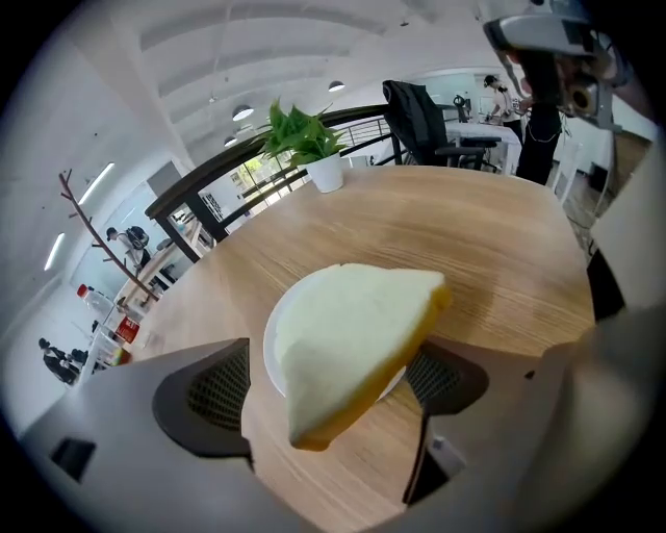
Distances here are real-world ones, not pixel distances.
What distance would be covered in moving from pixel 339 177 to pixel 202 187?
0.524 metres

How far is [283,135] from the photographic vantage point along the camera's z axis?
0.310 metres

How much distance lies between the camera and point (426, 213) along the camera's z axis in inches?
9.18

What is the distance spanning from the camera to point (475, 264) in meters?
0.143

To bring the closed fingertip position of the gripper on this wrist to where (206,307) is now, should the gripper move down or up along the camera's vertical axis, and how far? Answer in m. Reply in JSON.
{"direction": "down", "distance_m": 0.032}

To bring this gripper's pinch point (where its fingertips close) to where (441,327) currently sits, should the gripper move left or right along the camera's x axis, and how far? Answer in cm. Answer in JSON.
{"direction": "right", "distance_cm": 9.1}

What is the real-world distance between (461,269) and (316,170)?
39.7 cm

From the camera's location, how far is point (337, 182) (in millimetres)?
426

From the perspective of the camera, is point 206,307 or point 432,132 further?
point 432,132

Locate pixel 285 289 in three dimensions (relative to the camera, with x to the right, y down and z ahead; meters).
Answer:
(-0.065, 0.037, 0.218)

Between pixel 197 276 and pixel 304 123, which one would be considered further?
pixel 197 276

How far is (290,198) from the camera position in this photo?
52.9 cm

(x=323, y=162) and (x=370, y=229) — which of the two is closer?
(x=370, y=229)

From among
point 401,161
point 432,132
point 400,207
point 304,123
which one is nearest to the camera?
point 400,207

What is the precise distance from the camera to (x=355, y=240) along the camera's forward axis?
24.3 cm

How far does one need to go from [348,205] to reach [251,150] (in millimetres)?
520

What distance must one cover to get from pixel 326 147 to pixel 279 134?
121mm

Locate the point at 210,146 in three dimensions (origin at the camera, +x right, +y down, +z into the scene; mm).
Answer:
(-4539, -4439, 4191)

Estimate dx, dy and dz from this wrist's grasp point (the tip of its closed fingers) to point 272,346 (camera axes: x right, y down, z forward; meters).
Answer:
(-0.071, 0.034, 0.040)

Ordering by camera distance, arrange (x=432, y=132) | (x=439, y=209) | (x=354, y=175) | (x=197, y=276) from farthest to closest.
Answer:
(x=432, y=132), (x=354, y=175), (x=197, y=276), (x=439, y=209)

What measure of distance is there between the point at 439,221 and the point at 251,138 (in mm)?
713

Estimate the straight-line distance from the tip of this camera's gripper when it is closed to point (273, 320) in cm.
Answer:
9.8

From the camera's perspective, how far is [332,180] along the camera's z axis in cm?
41.3

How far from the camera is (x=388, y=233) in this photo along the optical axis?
0.230 metres

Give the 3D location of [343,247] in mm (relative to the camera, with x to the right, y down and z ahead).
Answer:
(20, -26, 242)

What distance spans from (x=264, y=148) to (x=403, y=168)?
0.408 m

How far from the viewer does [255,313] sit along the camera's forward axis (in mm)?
203
